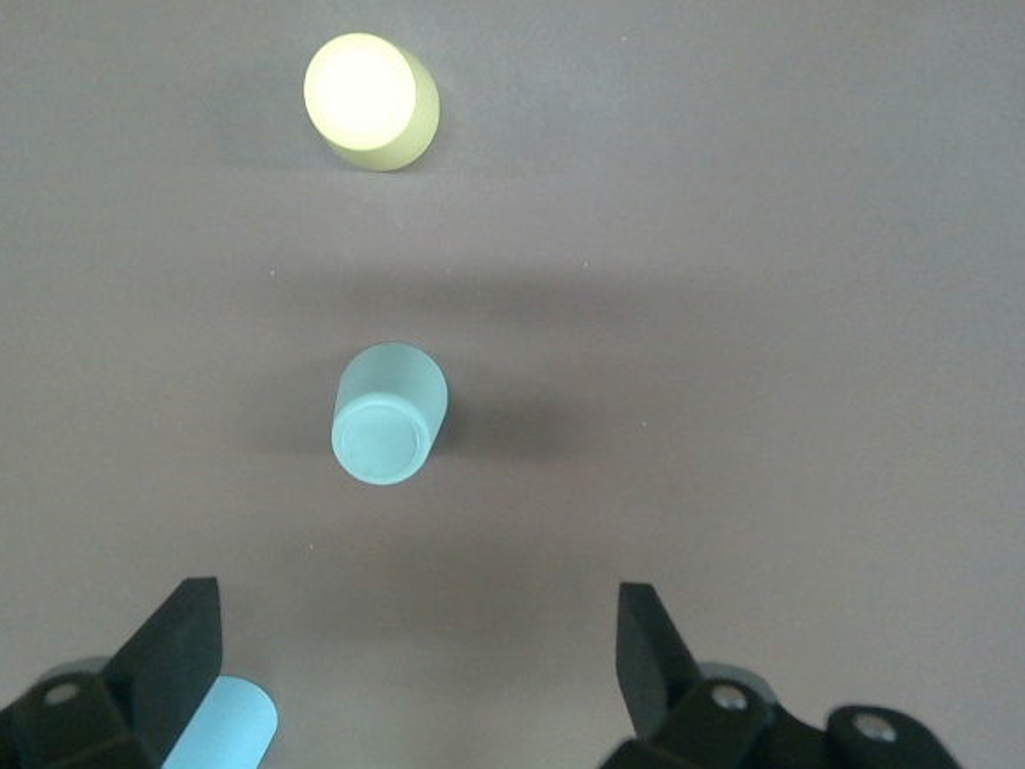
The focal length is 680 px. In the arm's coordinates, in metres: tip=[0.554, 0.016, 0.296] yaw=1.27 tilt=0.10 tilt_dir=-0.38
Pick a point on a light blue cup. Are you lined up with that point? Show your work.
Light blue cup: at (390, 409)
Where the gripper would land: (453, 343)
Gap right in the picture ≈ -0.034 m
Gap up in the picture ≈ -0.020 m
Picture right, in the arm's axes = (cos(yaw), sin(yaw)) = (cos(1.27), sin(1.27)) = (0.296, 0.955)
Picture up, in the arm's axes = (-sin(yaw), cos(yaw)) = (-0.955, 0.296)
Move = gap right × picture right + gap up × picture up = -0.034 × (0.296, 0.955) + (-0.020) × (-0.955, 0.296) = (0.009, -0.038) m
Goal = tip + move = (0.554, 0.016) + (0.009, -0.038) = (0.563, -0.022) m
Distance to move = √(0.009² + (-0.038)²) = 0.039 m
Lined up (within 0.02 m)? 0.039 ≥ 0.02, so no
